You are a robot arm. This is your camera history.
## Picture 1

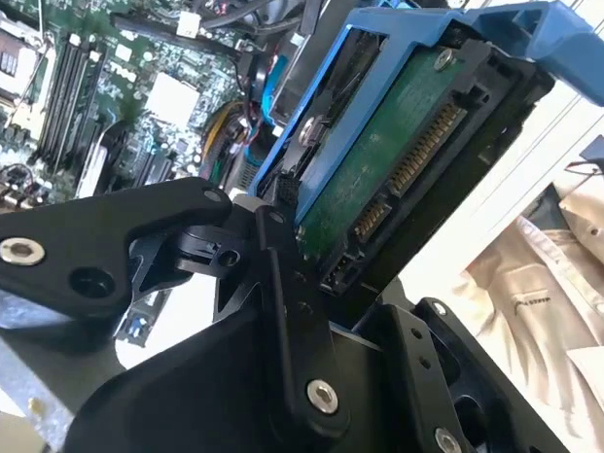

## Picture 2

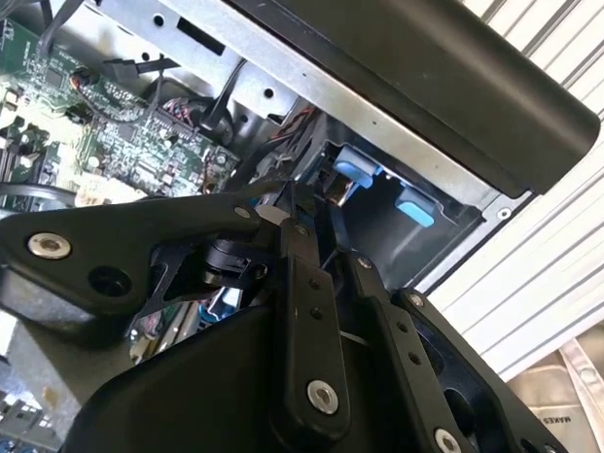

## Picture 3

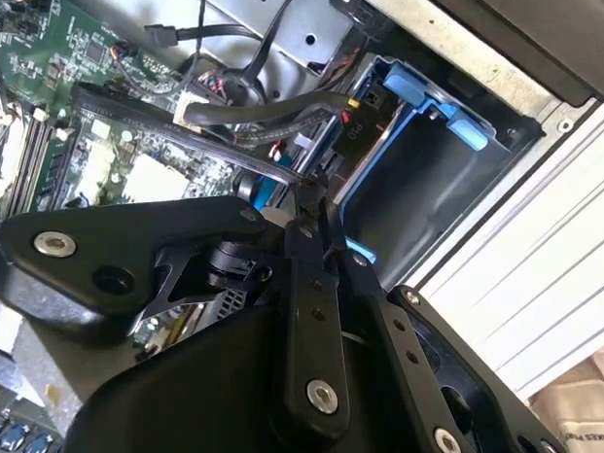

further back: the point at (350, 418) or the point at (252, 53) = the point at (252, 53)
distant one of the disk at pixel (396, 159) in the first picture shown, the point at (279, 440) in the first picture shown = the disk at pixel (396, 159) in the first picture shown
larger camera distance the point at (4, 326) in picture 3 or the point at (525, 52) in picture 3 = the point at (525, 52) in picture 3
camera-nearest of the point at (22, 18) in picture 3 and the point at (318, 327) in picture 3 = the point at (318, 327) in picture 3
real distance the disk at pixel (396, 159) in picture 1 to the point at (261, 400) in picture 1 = 2.5 inches
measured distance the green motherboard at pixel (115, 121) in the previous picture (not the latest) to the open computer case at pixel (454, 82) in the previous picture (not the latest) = 10.0 inches
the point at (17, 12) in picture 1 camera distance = 14.1 inches
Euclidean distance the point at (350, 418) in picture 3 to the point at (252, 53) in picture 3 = 10.7 inches
